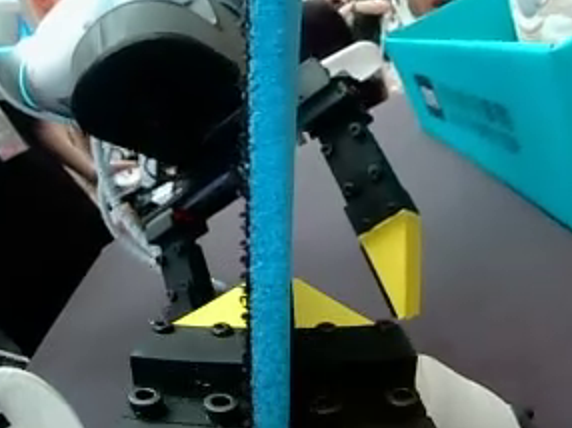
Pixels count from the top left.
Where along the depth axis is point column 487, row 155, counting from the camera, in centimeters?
Point column 487, row 155 sits about 36.4 centimeters away.
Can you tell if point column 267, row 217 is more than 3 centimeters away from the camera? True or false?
True.
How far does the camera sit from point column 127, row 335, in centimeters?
47.4 centimeters, roughly.
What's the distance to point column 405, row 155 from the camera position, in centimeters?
Roughly 53.2 centimeters from the viewpoint.
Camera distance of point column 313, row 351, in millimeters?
Depth: 83 millimeters.
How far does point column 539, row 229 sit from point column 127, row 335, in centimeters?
Best guess: 44.8 centimeters.
